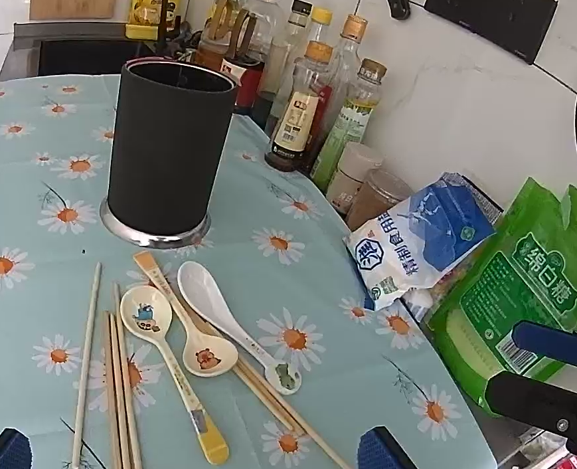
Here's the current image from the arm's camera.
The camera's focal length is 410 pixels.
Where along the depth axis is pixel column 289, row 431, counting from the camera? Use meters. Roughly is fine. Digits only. 0.28
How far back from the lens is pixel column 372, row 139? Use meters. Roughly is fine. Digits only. 0.59
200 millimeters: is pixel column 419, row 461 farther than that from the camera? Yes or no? Yes.
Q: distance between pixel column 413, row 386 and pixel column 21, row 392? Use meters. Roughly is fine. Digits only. 0.34
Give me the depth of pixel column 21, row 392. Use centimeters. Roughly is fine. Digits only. 22
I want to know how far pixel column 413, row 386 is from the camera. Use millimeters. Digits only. 365
